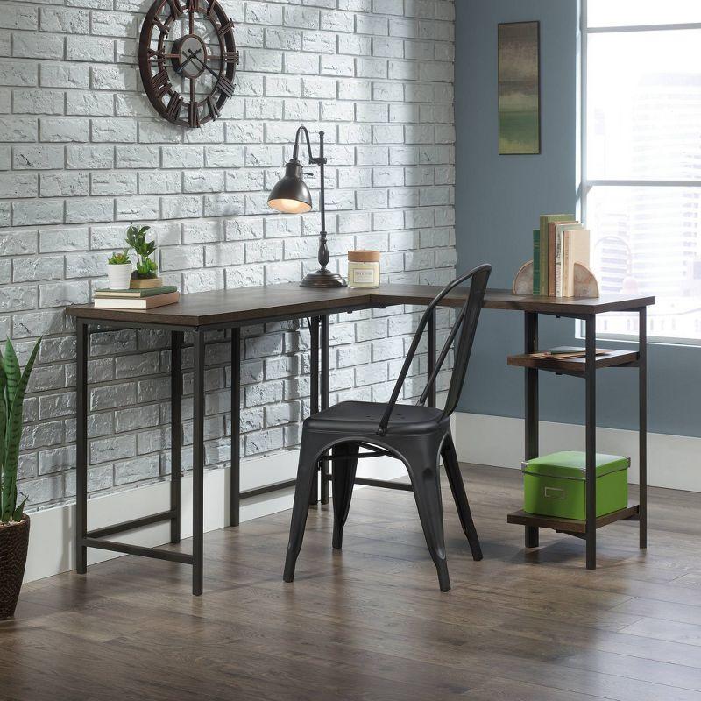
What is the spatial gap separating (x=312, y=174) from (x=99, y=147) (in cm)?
126

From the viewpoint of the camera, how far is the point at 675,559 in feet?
19.6

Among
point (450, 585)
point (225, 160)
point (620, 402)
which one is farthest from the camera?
point (620, 402)

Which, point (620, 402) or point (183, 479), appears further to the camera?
point (620, 402)

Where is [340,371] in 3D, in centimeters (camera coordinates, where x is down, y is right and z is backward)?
(8, -4, -741)

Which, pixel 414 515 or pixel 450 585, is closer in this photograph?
pixel 450 585

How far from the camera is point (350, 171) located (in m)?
7.40

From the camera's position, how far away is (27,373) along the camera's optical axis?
5.15m

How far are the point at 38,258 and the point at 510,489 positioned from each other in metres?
2.56

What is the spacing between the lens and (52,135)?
558cm

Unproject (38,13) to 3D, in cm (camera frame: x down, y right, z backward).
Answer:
(-94, -87, -547)

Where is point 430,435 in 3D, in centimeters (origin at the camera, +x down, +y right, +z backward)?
(23, 22, -540)

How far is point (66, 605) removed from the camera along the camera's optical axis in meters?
5.29

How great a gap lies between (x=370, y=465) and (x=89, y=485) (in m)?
1.92

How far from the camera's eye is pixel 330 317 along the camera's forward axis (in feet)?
24.0

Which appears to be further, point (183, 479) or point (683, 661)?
point (183, 479)

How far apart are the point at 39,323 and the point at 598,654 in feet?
6.25

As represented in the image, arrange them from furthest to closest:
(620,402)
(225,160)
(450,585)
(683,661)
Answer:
(620,402)
(225,160)
(450,585)
(683,661)

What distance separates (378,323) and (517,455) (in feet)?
2.99

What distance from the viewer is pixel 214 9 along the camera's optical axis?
629cm

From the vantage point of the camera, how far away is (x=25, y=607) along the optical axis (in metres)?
5.26

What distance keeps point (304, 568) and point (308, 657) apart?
1.19m

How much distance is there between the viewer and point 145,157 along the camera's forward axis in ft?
19.8
